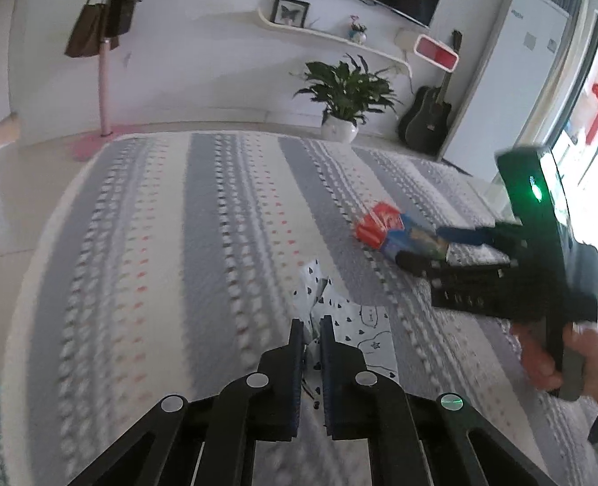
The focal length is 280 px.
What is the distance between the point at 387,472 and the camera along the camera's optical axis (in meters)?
0.040

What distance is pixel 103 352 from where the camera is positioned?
0.385 feet

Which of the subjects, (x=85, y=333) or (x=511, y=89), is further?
(x=511, y=89)

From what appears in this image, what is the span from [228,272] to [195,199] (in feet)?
0.287

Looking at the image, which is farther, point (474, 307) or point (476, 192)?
point (476, 192)

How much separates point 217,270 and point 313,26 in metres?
1.525

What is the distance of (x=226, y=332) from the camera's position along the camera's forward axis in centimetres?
15.0

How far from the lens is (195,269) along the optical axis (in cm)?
17.7

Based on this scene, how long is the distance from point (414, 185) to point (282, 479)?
1.223 ft

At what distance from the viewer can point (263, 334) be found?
0.155 m

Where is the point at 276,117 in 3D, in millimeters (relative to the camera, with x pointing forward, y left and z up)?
(1485, 136, 733)

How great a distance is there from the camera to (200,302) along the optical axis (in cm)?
15.9

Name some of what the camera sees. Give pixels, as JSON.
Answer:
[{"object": "wrapper", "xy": [358, 325]}]

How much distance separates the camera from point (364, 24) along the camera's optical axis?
117.9 cm

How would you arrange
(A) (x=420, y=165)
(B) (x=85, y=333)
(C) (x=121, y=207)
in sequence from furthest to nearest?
(A) (x=420, y=165), (C) (x=121, y=207), (B) (x=85, y=333)

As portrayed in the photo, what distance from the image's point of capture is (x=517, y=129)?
1.345 m

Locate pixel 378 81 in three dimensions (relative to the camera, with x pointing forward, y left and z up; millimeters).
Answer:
(1148, -378, 804)

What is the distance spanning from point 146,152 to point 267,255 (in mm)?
201
